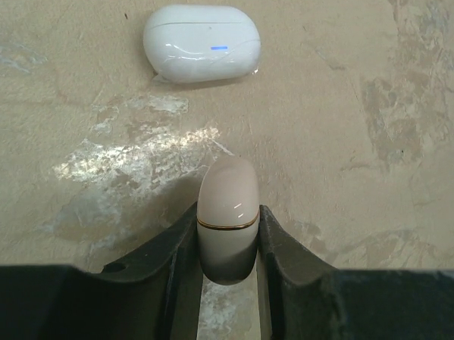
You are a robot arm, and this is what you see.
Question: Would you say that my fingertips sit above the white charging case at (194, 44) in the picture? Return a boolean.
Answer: False.

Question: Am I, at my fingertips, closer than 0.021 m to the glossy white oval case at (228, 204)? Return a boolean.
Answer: false

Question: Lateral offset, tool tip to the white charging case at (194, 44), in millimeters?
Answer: About 18 mm to the left.

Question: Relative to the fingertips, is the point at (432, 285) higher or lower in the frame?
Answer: The point at (432, 285) is lower in the frame.

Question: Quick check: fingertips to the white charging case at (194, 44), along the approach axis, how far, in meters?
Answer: About 0.060 m.

